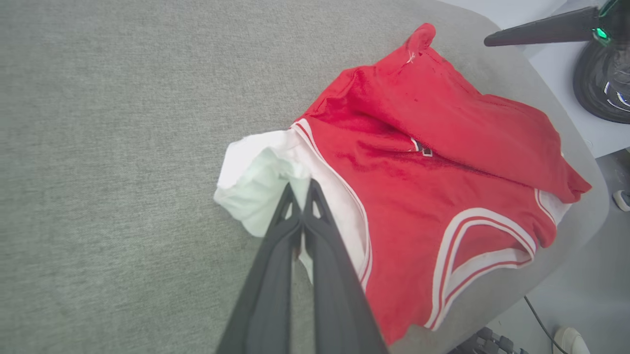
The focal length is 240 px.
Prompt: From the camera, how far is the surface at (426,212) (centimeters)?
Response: 21cm

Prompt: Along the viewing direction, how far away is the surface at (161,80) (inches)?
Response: 7in

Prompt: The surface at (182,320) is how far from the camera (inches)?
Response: 5in

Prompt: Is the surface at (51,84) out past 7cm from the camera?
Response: yes

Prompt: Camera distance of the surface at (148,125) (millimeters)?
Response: 161mm

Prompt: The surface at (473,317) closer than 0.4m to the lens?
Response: yes

